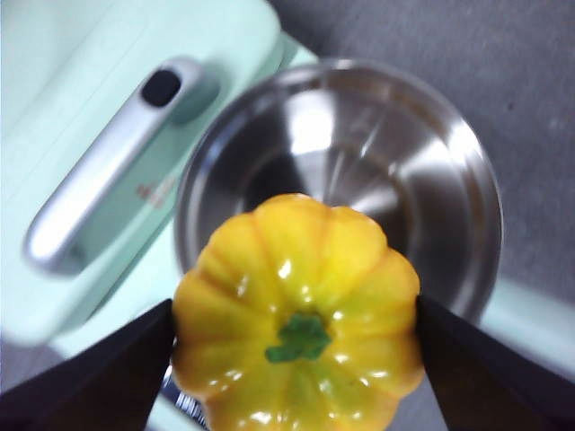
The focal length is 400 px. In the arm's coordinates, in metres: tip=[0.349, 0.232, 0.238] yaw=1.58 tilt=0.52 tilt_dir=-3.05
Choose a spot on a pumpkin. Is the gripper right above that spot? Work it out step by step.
Pumpkin: pixel (296, 345)
Spot straight below the gripper: (298, 311)
Gap right in the picture ≈ 0.000 m
Gap up in the picture ≈ -0.005 m
Picture right, in the arm's axes = (cos(yaw), sin(yaw)) = (cos(1.58), sin(1.58)) = (-0.009, 1.000)
Picture up, in the arm's axes = (-sin(yaw), cos(yaw)) = (-1.000, -0.009)
Move = gap right × picture right + gap up × picture up = 0.000 × (-0.009, 1.000) + (-0.005) × (-1.000, -0.009) = (0.005, 0.000) m
Target = tip + move = (0.349, 0.232) + (0.005, 0.000) = (0.354, 0.232) m
Distance to move = √(0.005² + 0.000²) = 0.005 m
Lined up (within 0.02 m)? 0.005 < 0.02, so yes
